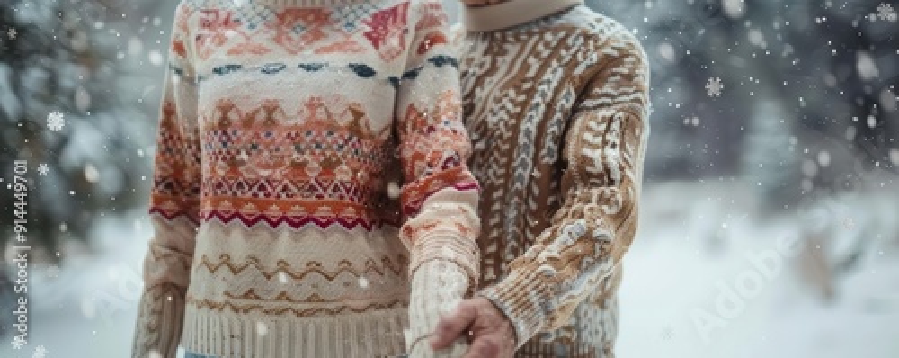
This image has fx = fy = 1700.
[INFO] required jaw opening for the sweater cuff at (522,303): 9cm
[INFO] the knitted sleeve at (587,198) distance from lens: 262cm
